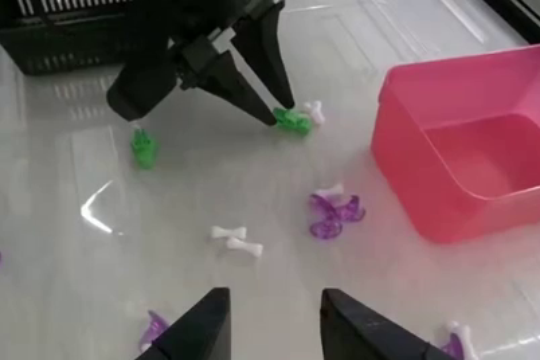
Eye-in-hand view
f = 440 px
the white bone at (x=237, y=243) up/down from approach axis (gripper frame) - Down 0.05m
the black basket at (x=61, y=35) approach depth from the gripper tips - 0.29m
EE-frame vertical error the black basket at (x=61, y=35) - Up 0.09m
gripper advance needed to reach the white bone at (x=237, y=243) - 0.19m
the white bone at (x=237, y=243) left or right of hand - Left
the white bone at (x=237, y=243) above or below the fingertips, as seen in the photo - Above
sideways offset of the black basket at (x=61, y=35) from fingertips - Left 0.16m
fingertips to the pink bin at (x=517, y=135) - 0.37m
